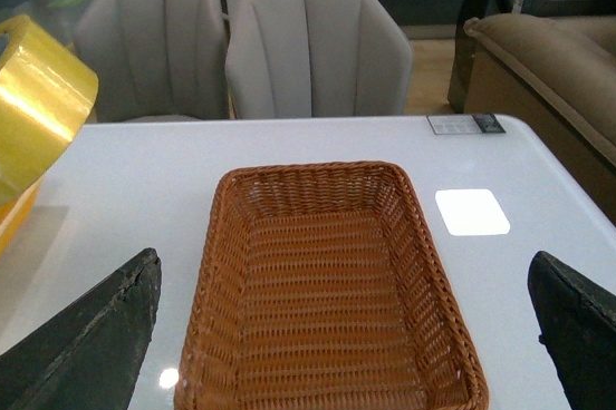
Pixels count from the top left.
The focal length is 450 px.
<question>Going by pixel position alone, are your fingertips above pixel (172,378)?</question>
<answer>Yes</answer>
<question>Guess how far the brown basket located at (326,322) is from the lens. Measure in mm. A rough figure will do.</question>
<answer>Approx. 461 millimeters</answer>
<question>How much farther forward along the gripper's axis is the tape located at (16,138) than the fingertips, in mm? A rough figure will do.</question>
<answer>Approx. 104 millimeters</answer>
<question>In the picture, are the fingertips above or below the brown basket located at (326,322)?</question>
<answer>Above</answer>
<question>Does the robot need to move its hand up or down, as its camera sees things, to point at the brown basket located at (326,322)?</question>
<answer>Down</answer>
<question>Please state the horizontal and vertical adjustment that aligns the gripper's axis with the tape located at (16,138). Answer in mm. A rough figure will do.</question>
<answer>142 millimeters left, 21 millimeters down</answer>
